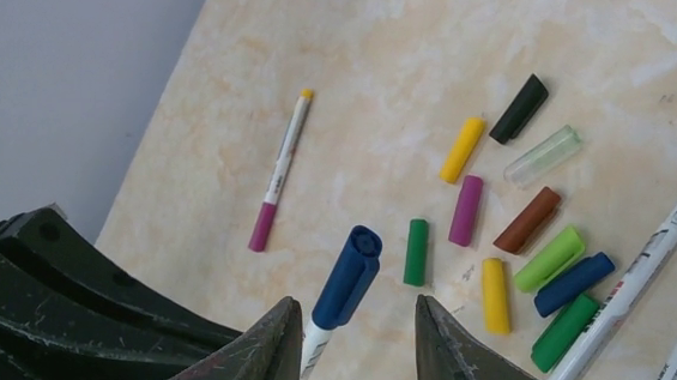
What is the lateral distance, with direction, from the gripper tips to the purple cap at column 463, row 225? Round it.
Right 6 cm.
What's the distance to the light green cap at column 561, row 253 from the camera position? Round it.
Approximately 26 cm.
Based on this wrist cam shot, is the white pen at column 663, row 241 left of where the TCP is now?
No.
the depth at the white pen at column 663, row 241? Round it.
Approximately 23 cm.
What distance is the purple cap at column 463, row 225 from the camera at? Round it.
Approximately 30 cm.
